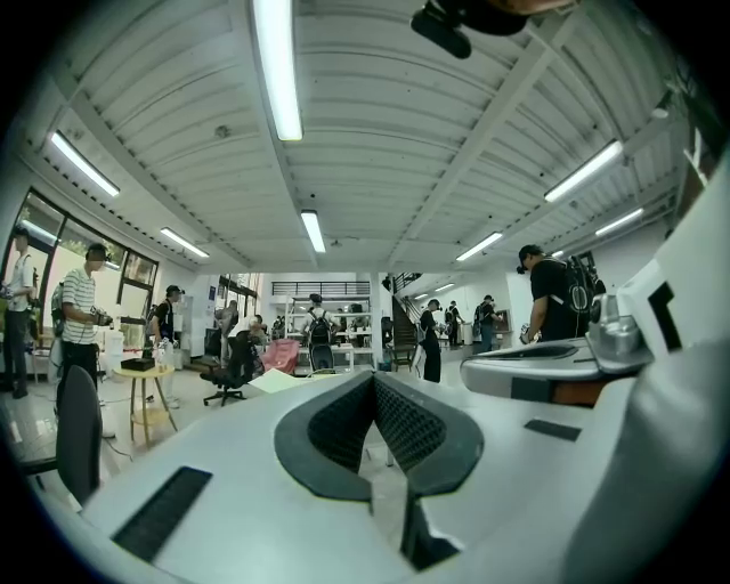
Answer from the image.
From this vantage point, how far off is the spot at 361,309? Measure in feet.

13.1

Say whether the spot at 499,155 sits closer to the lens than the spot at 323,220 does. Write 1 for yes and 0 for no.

1

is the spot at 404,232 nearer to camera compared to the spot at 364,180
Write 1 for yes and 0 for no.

0

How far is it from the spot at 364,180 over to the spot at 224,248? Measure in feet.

10.3

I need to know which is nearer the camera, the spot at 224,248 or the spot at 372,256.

spot at 224,248

